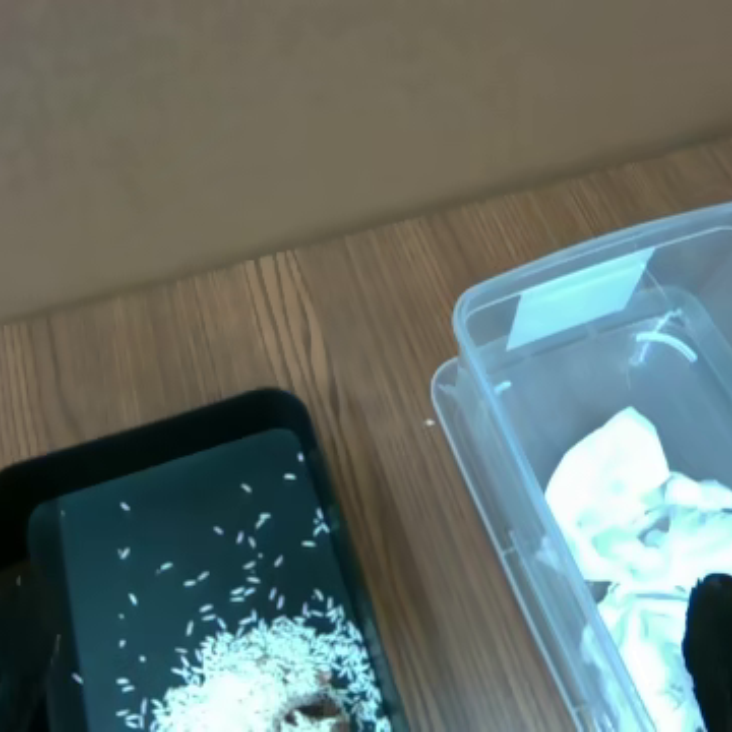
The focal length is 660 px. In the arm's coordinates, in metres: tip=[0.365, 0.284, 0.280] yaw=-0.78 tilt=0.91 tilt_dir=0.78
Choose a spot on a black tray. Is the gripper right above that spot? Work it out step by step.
Black tray: pixel (135, 491)
Where the gripper would land: (359, 663)
Offset right in the picture ~ -0.137 m
Offset up in the picture ~ 0.093 m
Picture right, in the arm's axes = (cos(yaw), sin(yaw)) = (cos(-0.78), sin(-0.78)) = (0.711, -0.703)
Picture up, in the arm's axes = (-sin(yaw), cos(yaw)) = (0.703, 0.711)
Move = offset right * picture right + offset up * picture up = -0.137 * (0.711, -0.703) + 0.093 * (0.703, 0.711) = (-0.032, 0.162) m
Target = tip + move = (0.365, 0.284) + (-0.032, 0.162) = (0.333, 0.446) m
Distance to move = sqrt((-0.032)**2 + 0.162**2) = 0.165 m
Lined up (within 0.02 m)? 0.165 >= 0.02, so no
